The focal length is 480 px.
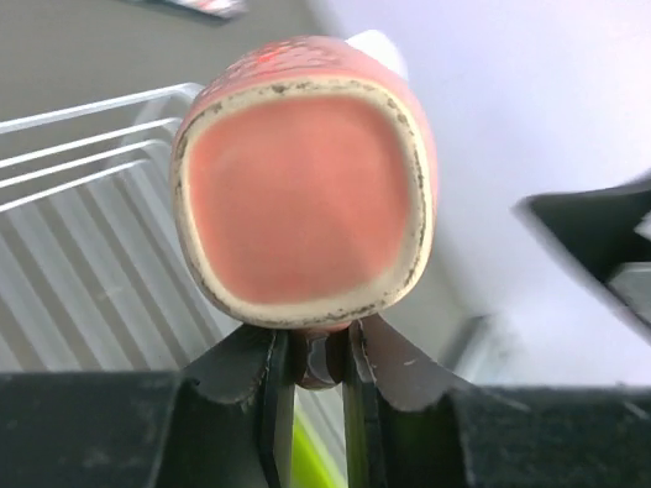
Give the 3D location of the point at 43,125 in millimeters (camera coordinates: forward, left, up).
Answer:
(382, 230, 97)

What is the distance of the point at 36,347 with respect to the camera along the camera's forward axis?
1.087ft

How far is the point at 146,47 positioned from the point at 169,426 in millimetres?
523

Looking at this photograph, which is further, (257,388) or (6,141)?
(6,141)

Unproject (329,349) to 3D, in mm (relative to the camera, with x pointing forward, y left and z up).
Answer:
(108, -1, -23)

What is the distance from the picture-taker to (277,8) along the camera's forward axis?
0.672 m

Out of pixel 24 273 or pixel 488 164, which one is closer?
pixel 24 273

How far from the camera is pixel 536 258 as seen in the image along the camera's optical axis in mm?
745

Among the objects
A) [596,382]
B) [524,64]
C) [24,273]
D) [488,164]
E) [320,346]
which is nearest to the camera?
[596,382]

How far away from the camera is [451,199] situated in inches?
30.47

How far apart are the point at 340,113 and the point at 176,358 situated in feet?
1.216

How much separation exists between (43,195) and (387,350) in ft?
1.190

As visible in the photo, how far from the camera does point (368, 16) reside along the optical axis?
2.400 feet

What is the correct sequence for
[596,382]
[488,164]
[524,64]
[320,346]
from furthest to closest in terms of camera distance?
[488,164], [524,64], [320,346], [596,382]

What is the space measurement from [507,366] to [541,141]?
1.272 feet

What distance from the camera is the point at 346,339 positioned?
0.106 m

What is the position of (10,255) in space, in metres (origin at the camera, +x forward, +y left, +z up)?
(0.336, 0.224, -0.008)

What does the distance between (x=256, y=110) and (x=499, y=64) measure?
2.219ft

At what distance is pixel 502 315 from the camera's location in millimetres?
815

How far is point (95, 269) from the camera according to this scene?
0.378m

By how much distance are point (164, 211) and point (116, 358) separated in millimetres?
139

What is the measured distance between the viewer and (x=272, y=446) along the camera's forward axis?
0.073 m

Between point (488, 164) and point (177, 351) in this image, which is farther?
point (488, 164)
